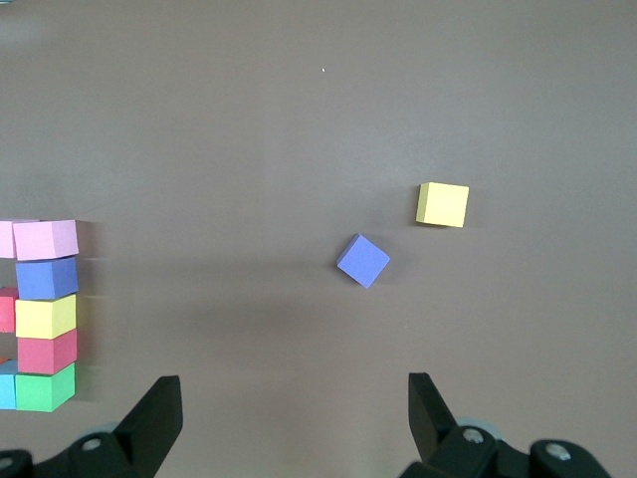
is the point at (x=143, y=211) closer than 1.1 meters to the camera Yep
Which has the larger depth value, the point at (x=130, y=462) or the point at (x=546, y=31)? The point at (x=546, y=31)
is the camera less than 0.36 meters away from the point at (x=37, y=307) Nope
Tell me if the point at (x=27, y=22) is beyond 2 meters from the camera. Nope
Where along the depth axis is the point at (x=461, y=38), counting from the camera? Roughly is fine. 0.61 meters
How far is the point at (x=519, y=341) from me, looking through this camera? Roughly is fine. 0.66 meters
